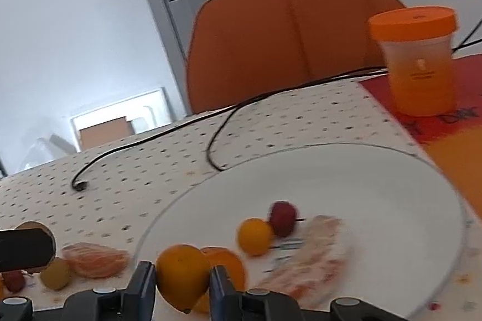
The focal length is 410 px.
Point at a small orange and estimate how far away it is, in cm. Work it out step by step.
Location: (255, 234)
Edges: (241, 223), (268, 250)
Apparent size = √((268 − 241)² + (250 − 223)²) = 38 px
True size ≈ 2.5 cm
Distance = focal length × true size / apparent size = 410 × 2.5 / 38 = 27.0 cm
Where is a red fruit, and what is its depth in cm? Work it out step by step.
Location: (283, 214)
Edges: (278, 236), (286, 202)
Apparent size = √((286 − 278)² + (236 − 202)²) = 35 px
True size ≈ 2.5 cm
Distance = focal length × true size / apparent size = 410 × 2.5 / 35 = 29.3 cm
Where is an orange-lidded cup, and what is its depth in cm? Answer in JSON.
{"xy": [415, 39], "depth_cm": 35.2}
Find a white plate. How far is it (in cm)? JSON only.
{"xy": [402, 214], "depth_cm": 24.5}
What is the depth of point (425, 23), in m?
0.339
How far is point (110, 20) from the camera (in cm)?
172.4
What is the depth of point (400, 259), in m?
0.218
